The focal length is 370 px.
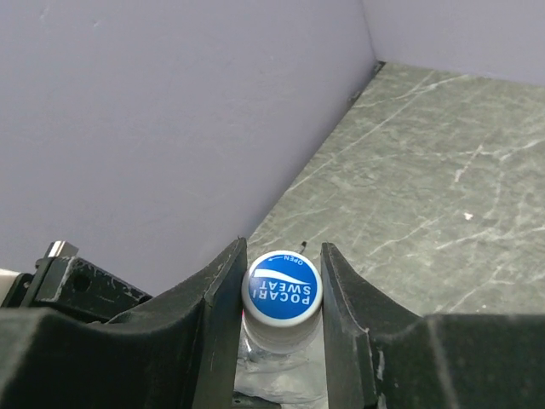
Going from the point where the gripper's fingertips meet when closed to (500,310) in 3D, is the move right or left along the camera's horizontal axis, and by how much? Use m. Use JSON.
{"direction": "right", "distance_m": 0.287}

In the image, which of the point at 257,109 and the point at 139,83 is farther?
the point at 257,109

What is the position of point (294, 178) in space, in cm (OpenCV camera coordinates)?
(4.7, -5.4, 77.3)

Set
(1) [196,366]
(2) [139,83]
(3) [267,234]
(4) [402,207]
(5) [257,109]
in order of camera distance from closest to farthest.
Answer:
(1) [196,366] → (2) [139,83] → (4) [402,207] → (5) [257,109] → (3) [267,234]

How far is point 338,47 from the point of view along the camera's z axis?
28.60 inches

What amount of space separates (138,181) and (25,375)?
1.835 ft

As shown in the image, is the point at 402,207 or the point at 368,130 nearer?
the point at 402,207

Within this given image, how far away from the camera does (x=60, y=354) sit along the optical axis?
42mm

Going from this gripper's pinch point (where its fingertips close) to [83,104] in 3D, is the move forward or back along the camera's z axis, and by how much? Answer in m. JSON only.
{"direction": "forward", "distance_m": 0.336}

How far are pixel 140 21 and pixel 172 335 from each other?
522 millimetres

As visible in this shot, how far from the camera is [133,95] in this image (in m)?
0.519

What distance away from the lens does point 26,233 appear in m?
0.497

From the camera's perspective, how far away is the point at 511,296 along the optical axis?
452 millimetres

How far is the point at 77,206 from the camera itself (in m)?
0.524

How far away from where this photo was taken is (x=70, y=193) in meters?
0.512

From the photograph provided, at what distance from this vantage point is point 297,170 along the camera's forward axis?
771 mm

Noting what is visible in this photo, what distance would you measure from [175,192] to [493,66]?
1.945 feet

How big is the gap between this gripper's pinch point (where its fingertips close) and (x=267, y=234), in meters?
0.552

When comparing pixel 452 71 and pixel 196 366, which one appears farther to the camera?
pixel 452 71

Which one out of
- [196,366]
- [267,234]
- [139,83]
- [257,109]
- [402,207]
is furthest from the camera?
[267,234]

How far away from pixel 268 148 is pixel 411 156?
10.28 inches

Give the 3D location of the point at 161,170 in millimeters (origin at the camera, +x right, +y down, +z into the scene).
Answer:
(-170, -52, 582)

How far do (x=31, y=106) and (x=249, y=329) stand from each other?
0.455m

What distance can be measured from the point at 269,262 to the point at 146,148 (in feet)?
1.564

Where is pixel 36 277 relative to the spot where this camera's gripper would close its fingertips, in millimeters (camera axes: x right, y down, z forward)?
(-108, 14, 19)

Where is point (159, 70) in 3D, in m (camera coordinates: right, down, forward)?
(-0.158, -0.189, 0.529)

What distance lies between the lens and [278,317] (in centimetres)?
11.8
